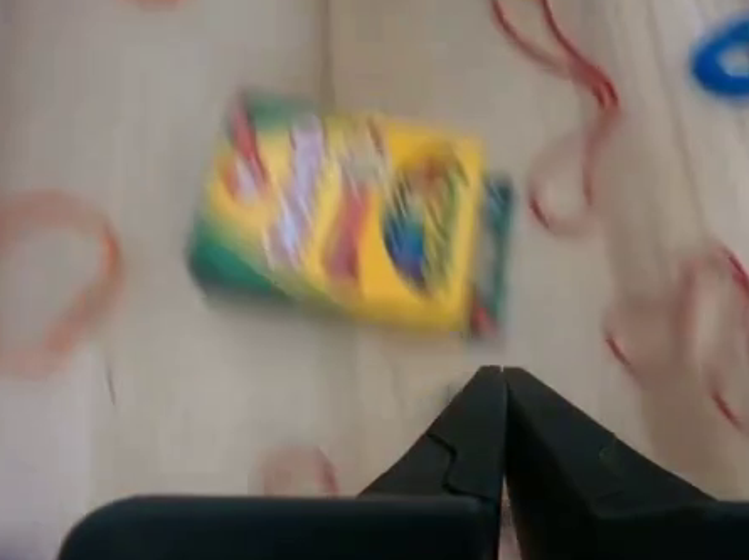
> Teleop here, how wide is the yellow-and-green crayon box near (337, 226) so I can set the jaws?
Best guess: 9.7 cm.
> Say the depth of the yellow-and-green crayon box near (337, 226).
Somewhere near 19.3 cm.
